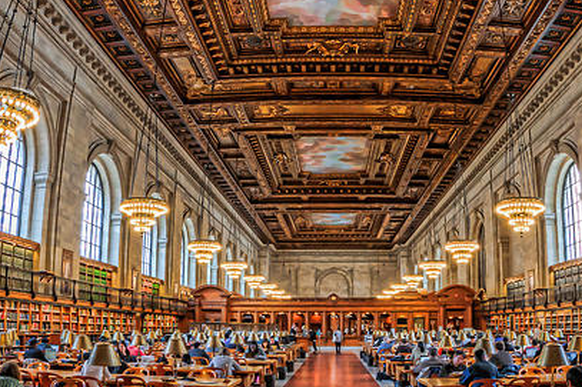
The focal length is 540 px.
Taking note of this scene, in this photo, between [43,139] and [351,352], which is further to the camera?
[351,352]

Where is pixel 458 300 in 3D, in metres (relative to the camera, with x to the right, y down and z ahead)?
(8.75, 5.65, 26.79)

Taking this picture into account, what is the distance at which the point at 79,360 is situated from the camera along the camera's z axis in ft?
31.9

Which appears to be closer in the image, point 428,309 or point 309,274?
point 428,309

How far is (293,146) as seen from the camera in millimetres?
23712

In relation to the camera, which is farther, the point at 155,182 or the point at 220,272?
the point at 220,272

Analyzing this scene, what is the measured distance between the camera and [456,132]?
66.2 ft

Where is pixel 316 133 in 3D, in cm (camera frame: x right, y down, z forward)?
(107, -212, 2084)

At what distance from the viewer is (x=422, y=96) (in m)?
17.0

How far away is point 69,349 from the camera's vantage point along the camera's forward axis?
12.9 metres

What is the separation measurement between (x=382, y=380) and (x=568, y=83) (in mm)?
11104

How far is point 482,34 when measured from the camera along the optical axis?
1382cm

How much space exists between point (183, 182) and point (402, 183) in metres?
10.9

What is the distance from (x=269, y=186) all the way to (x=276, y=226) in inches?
467

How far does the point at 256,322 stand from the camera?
31.9 metres

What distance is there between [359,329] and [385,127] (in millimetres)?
17890

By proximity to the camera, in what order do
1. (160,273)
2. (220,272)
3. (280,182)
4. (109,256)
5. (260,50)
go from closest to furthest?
(260,50), (109,256), (160,273), (280,182), (220,272)

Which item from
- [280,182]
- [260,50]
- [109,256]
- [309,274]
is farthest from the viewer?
[309,274]

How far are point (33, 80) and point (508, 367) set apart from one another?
43.6ft

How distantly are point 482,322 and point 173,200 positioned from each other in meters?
15.9

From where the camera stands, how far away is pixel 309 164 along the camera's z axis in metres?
26.5

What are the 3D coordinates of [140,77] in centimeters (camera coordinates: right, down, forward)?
(-463, -347, 1804)

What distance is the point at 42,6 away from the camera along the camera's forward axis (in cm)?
1422
